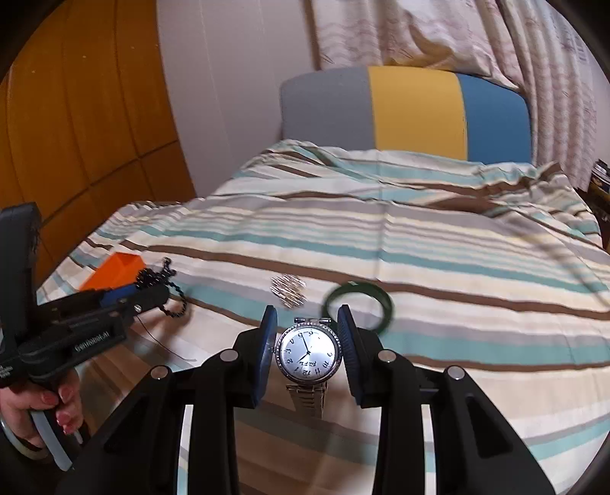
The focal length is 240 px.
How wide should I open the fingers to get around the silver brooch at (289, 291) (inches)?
1.4 in

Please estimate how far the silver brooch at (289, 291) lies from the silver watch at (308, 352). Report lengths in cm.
16.0 cm

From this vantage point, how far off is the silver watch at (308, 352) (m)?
0.099 m

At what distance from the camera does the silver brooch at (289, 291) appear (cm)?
25.8 cm

